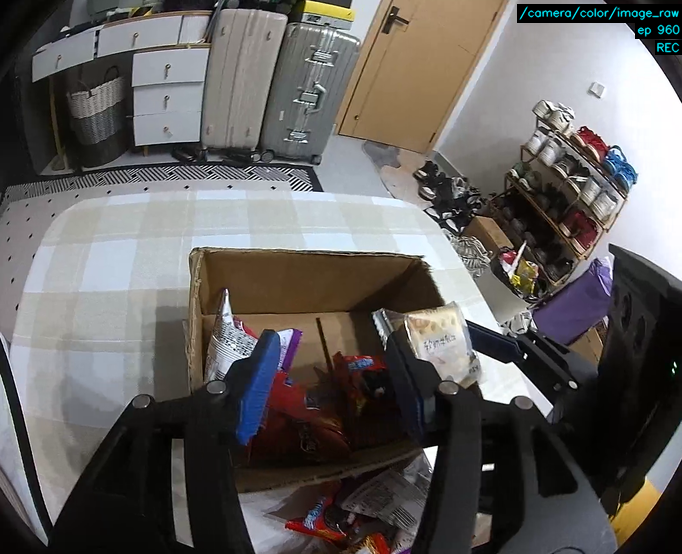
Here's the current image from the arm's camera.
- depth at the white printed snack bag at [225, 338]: 7.6 inches.
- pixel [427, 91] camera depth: 78.8 inches.
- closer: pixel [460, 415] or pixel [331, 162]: Pixel [460, 415].
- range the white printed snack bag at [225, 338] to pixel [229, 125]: 52.0 inches.
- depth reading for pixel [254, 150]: 50.9 inches.
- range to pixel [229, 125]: 43.6 inches.
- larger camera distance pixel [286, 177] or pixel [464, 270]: Pixel [286, 177].
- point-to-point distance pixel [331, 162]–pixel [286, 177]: 17.7 inches.
